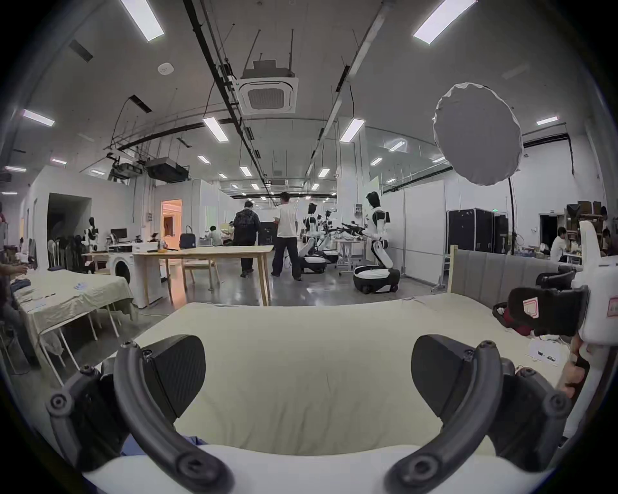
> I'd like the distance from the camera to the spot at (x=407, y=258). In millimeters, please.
3254 mm.
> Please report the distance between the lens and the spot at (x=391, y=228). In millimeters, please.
3692 mm.
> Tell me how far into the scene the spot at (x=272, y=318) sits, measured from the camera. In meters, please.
0.959 m.
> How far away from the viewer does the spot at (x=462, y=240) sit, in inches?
129.9 in.
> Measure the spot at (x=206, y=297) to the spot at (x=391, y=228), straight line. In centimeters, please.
374.5 cm.
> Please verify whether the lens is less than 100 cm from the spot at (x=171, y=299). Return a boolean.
False
